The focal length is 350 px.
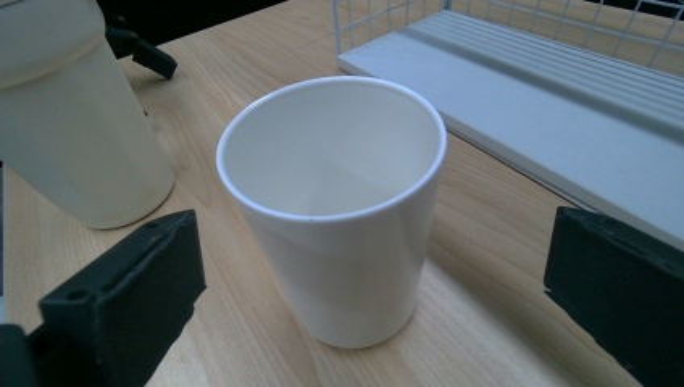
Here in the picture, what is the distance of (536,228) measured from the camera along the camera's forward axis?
0.201 m

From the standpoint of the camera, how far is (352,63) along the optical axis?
0.328 metres

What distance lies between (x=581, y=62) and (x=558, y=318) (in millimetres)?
228

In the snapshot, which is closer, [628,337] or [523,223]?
[628,337]

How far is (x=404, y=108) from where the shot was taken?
126mm

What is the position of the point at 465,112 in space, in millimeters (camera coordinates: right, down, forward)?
(92, -60, 258)

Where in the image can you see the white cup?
(336, 210)

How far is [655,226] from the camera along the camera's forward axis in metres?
0.176

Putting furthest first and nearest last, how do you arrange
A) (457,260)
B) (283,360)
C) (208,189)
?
(208,189), (457,260), (283,360)

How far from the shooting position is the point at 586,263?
0.245 feet

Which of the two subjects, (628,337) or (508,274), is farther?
(508,274)

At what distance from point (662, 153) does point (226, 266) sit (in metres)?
0.268

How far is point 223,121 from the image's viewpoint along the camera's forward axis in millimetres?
311

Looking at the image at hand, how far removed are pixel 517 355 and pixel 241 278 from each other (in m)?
0.144

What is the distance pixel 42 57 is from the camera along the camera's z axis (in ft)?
0.521

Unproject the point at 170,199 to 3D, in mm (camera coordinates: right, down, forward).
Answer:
(-123, 4, 250)

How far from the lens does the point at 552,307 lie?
0.557 ft

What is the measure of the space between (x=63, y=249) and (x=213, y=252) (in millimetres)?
105
